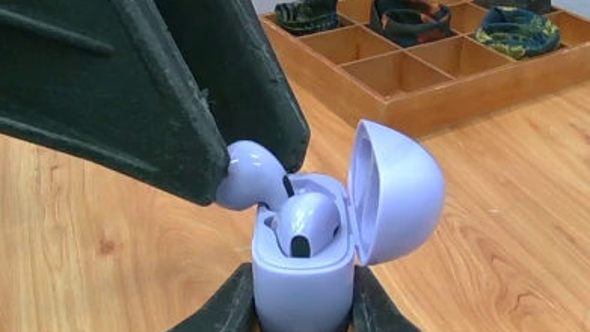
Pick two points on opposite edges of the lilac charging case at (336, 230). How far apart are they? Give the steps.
Physical size ≈ 4.7 cm
Edge pixels: (259, 321), (413, 141)
Size in pixels = √((413 - 259)² + (321 - 141)²) = 237 px
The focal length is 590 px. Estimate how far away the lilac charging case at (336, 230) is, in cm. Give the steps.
Distance from the camera = focal length × physical size / size in pixels = 590 × 4.7 / 237 = 11.7 cm
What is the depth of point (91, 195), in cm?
48.6
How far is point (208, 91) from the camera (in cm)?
15.0
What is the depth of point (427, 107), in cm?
55.5
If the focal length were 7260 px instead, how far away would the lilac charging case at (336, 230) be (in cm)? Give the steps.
Distance from the camera = focal length × physical size / size in pixels = 7260 × 4.7 / 237 = 144.0 cm
